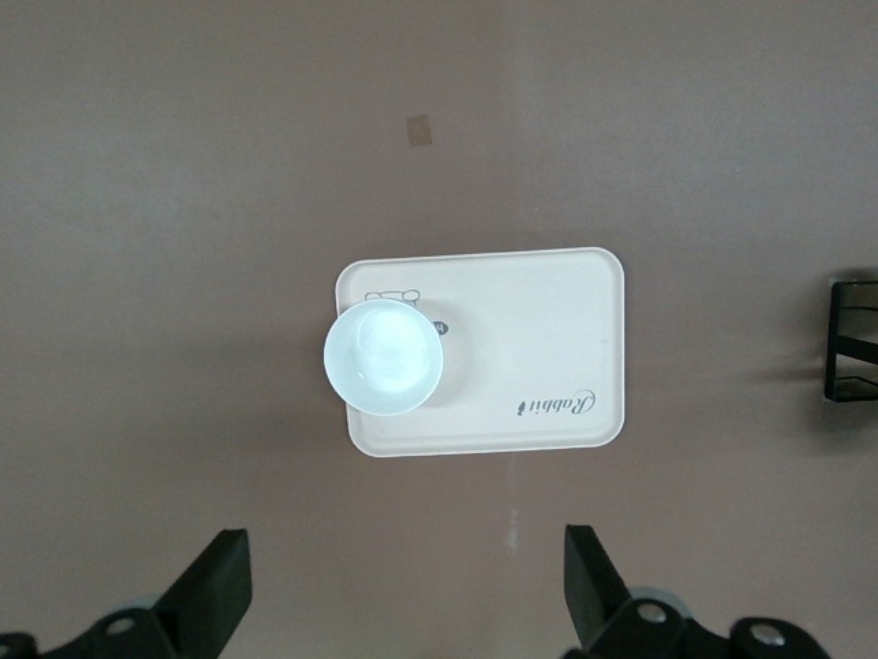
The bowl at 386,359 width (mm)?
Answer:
About 120 mm
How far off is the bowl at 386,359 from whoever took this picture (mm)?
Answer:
About 571 mm
